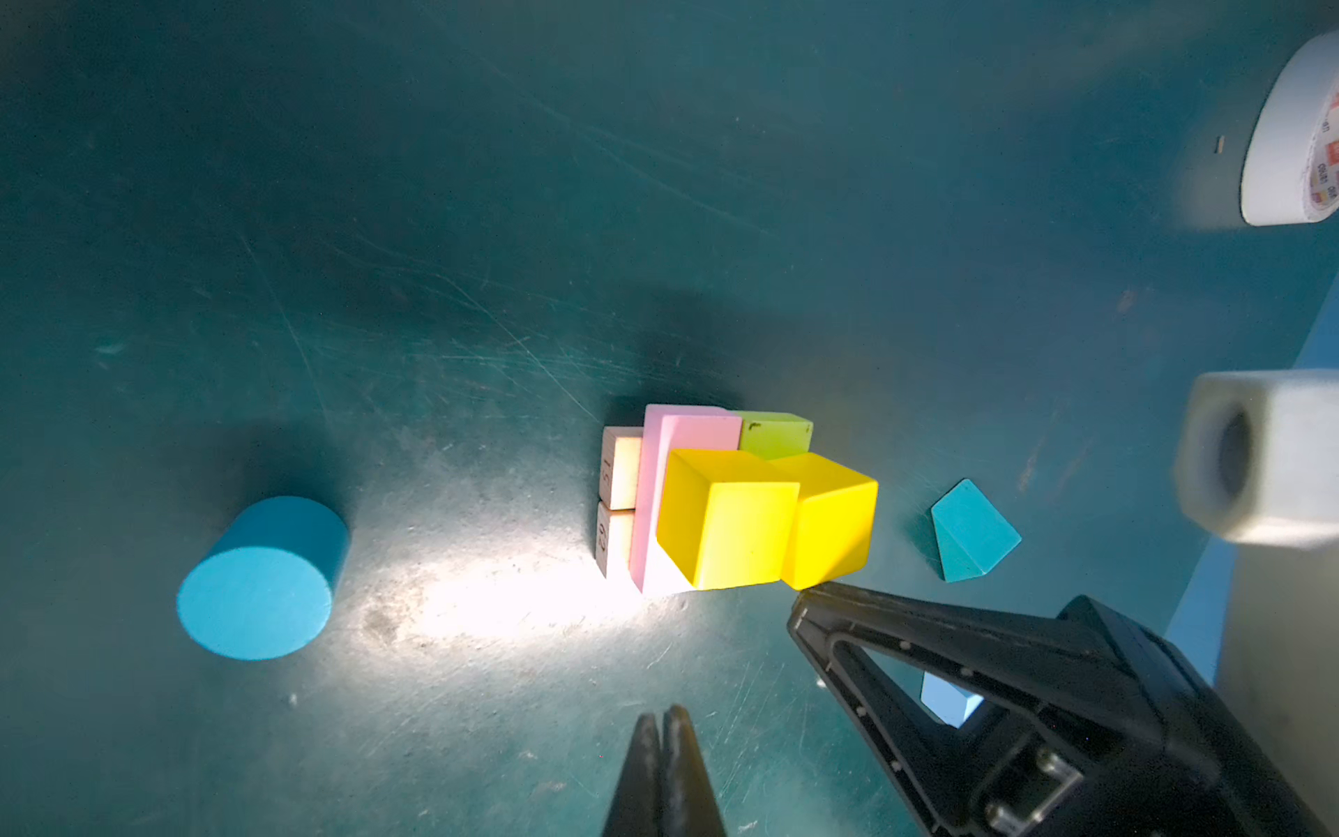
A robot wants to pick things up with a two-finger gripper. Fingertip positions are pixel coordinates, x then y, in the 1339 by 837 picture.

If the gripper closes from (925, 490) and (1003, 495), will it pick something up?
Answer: No

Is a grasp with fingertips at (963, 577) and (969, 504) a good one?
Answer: No

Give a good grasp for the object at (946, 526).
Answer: [[926, 573], [1004, 501]]

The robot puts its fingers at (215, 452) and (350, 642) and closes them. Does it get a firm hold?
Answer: Yes

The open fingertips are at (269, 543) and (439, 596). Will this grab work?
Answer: No

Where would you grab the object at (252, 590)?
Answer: [[171, 521], [380, 590]]

